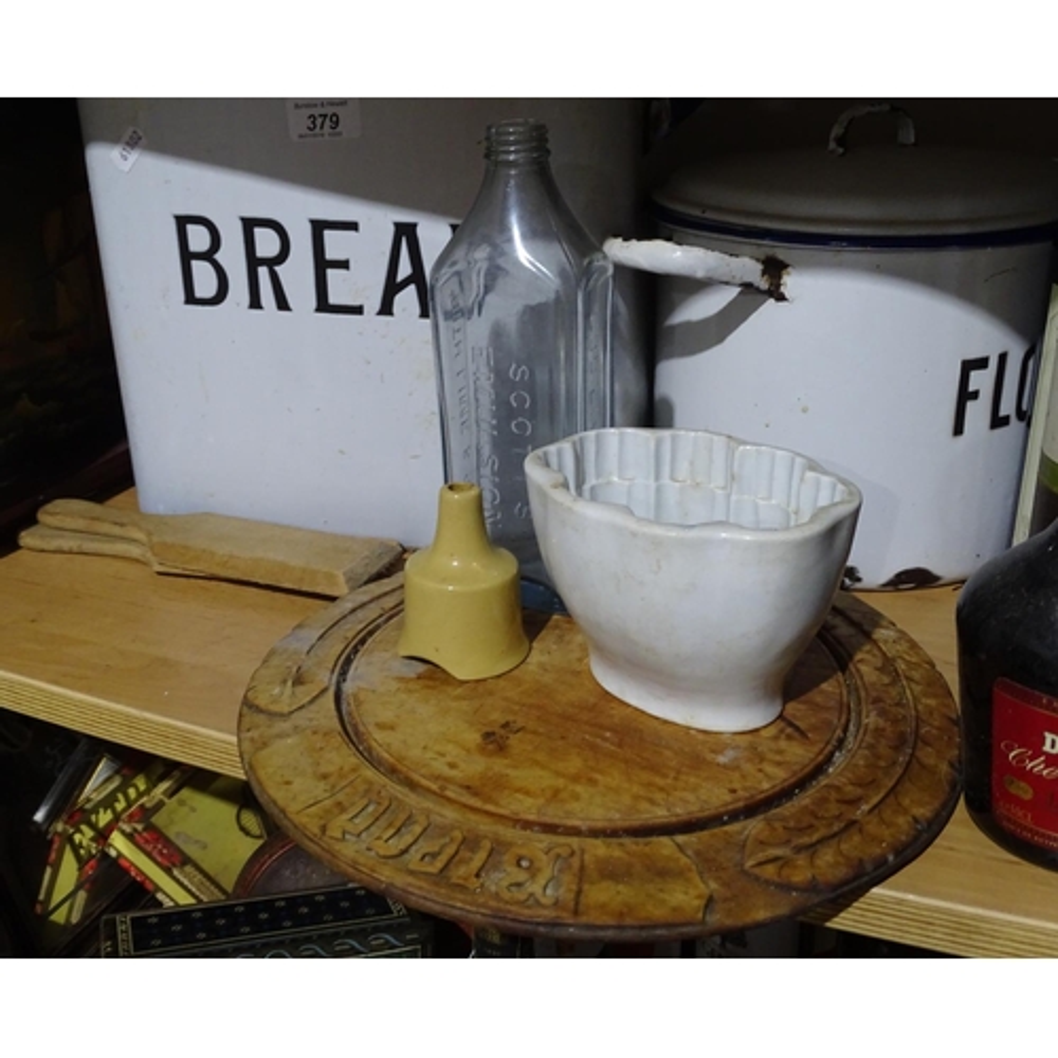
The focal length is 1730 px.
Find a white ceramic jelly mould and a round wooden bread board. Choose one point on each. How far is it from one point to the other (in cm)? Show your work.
White ceramic jelly mould: pixel (690, 563), depth ≈ 66.0 cm
Round wooden bread board: pixel (595, 779), depth ≈ 68.0 cm
Gap in the image plane ≈ 9.3 cm
Depth gap = 68.0 − 66.0 = 2.0 cm
Total distance = √(gap in the image plane² + depth gap²) = √(9.3² + 2.0²) = 9.5 cm
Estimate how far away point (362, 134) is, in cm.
81.6
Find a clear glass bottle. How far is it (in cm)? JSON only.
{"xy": [519, 333], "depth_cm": 82.7}
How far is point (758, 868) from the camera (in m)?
0.64
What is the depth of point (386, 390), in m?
0.87
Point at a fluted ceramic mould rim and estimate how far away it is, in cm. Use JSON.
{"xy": [695, 483], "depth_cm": 76.1}
